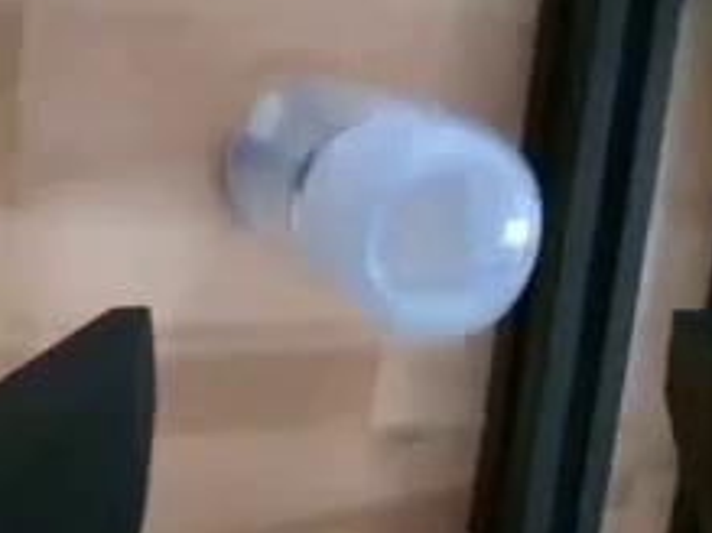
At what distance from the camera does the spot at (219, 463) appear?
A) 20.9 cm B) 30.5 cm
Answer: A)
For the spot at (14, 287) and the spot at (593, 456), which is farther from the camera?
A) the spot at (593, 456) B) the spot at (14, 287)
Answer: A)
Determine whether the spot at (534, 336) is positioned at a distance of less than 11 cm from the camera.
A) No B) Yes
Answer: A)
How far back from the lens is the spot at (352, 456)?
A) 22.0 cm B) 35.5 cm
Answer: A)
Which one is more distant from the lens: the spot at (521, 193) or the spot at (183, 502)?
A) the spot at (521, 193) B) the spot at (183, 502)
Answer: B)
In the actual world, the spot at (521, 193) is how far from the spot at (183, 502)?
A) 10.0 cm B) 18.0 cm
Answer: A)
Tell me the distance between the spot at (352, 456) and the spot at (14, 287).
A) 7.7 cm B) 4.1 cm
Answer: A)
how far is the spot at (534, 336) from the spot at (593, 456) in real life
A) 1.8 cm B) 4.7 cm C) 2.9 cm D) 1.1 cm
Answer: C)
